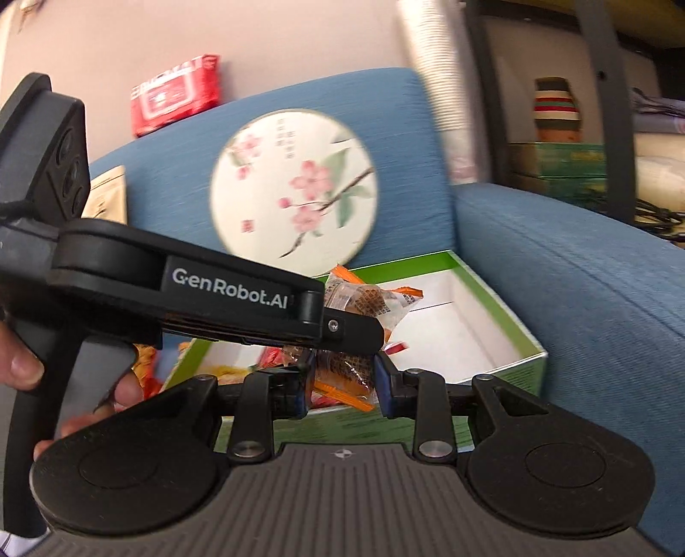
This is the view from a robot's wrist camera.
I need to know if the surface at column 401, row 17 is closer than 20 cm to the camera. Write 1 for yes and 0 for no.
0
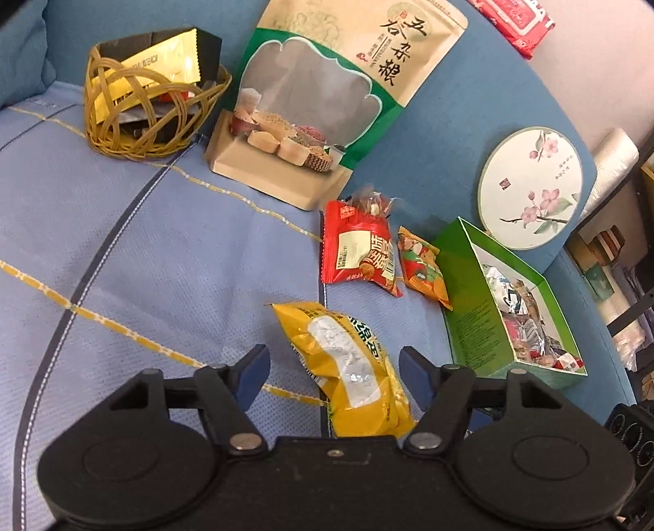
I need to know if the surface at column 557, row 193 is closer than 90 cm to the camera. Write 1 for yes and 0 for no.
1
